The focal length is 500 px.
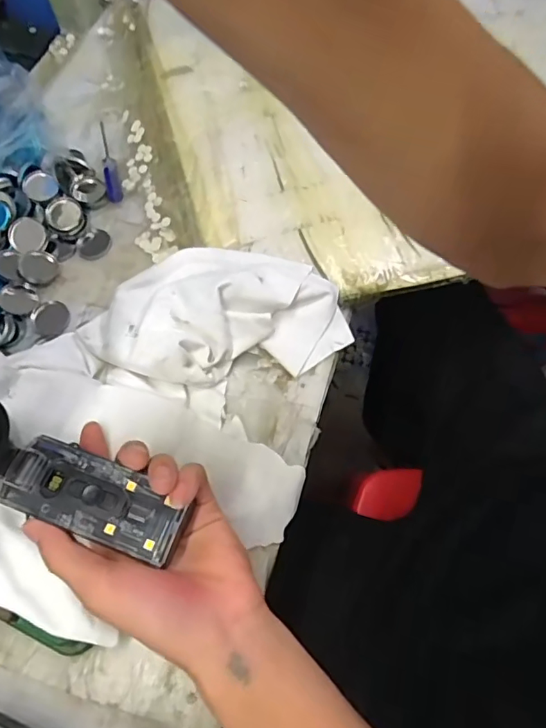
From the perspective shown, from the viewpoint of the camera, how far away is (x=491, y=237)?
0.710ft

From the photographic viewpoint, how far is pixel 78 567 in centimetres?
26.9

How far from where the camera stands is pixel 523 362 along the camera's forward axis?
0.73m

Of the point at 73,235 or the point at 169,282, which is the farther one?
the point at 73,235

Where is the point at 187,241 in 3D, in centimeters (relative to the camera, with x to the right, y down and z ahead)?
(-7.6, -11.0, 44.0)

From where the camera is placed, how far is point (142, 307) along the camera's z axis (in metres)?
0.40

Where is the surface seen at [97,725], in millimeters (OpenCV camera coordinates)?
(-107, 220, 317)

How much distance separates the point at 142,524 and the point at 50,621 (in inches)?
3.49

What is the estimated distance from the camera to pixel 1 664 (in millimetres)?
327

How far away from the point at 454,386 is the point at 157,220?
1.762 ft

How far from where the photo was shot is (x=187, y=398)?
1.244ft

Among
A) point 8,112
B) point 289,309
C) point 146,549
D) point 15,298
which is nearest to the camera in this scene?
point 146,549

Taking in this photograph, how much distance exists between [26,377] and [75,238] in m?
0.16

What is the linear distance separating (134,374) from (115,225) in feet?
0.55

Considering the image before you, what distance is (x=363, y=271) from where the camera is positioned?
0.42m

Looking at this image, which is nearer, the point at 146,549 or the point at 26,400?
the point at 146,549

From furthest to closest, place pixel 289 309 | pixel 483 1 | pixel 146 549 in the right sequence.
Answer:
pixel 483 1 → pixel 289 309 → pixel 146 549

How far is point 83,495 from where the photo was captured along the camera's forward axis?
0.28 metres

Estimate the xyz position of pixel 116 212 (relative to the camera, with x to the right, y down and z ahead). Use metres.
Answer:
(-0.148, -0.145, 0.471)

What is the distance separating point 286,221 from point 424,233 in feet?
0.76

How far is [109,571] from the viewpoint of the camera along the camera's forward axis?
0.27m

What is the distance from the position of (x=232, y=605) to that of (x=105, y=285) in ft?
0.96
